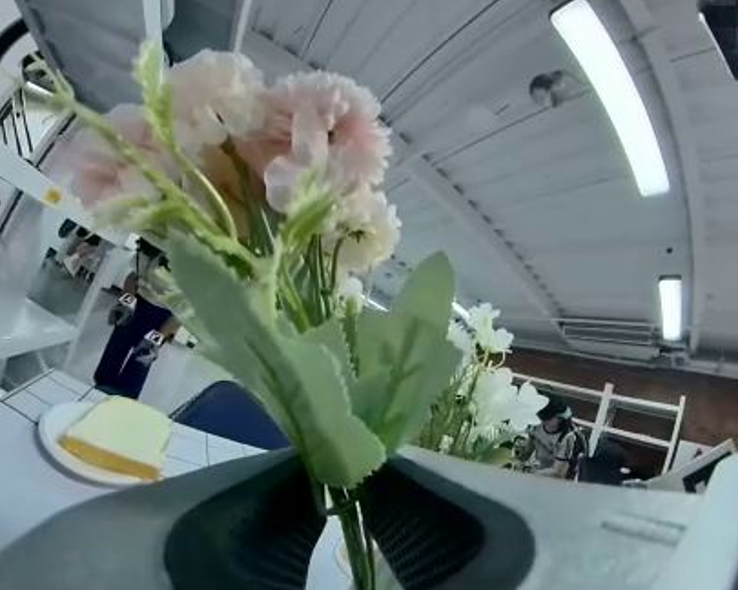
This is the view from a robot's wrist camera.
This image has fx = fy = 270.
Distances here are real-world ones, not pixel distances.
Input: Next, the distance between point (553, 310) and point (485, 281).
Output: The distance of point (553, 310) from point (485, 281) is about 110 centimetres.
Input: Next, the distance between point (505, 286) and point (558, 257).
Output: The distance of point (505, 286) from point (558, 257) is about 105 centimetres.
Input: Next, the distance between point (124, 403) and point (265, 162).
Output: The distance of point (124, 403) from point (265, 162) is about 41 centimetres.
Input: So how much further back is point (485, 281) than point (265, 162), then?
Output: Point (485, 281) sits deeper in the scene than point (265, 162), by 380 centimetres.
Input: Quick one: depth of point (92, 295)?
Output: From the viewpoint of this photo, point (92, 295) is 83 centimetres away.
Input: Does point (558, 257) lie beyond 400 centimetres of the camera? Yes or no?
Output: no
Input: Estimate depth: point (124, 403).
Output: Along the camera's viewing axis, point (124, 403) is 28 centimetres out.
